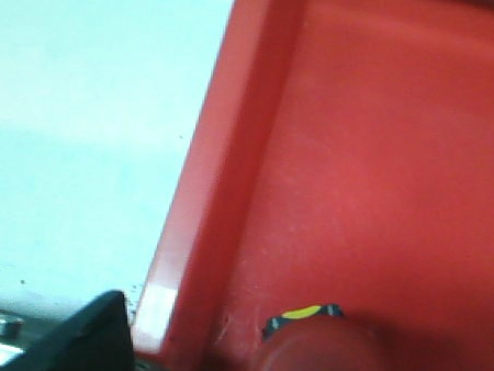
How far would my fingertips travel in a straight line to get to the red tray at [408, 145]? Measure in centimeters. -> 12.5 cm.
